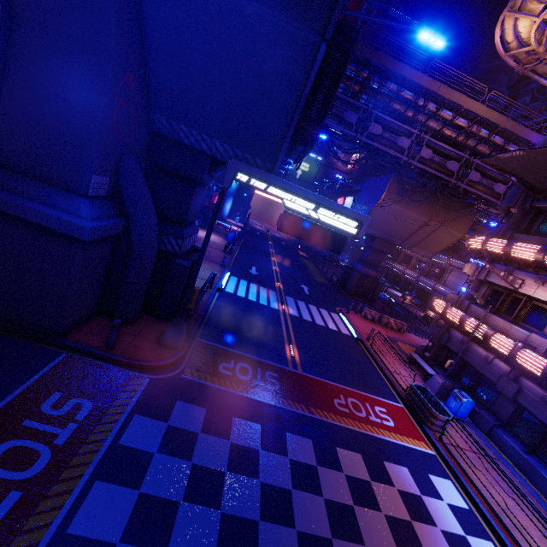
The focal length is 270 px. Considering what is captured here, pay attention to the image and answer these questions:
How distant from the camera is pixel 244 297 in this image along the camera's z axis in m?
19.0

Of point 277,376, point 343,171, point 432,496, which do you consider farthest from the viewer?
point 343,171

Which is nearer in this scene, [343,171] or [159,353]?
[159,353]

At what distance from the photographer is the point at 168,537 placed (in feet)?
17.5

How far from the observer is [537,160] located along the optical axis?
40.9ft

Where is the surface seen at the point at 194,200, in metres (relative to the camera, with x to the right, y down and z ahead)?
(-3.51, -3.25, 12.16)

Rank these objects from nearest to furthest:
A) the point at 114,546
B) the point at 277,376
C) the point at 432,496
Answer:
the point at 114,546 < the point at 432,496 < the point at 277,376

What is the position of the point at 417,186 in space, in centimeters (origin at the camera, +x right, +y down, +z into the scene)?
(1449, -873, 2752)

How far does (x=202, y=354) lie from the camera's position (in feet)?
36.6

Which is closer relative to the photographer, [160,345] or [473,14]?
[160,345]

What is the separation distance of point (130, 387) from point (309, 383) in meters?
7.26

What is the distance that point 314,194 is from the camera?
31.0 feet

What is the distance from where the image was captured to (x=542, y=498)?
10.5 metres

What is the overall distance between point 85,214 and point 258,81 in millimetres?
6411

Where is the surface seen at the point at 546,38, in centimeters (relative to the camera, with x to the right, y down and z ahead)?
(1945, -1671, 1948)

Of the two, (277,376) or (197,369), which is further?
(277,376)

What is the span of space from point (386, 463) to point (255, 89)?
13.0 m

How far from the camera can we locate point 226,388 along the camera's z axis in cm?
981

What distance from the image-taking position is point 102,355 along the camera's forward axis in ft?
28.8

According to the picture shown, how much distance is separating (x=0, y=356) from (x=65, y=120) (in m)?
6.74

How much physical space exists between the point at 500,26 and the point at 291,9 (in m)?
23.1

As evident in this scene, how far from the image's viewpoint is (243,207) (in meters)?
58.1

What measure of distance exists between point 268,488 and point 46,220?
9.27 meters
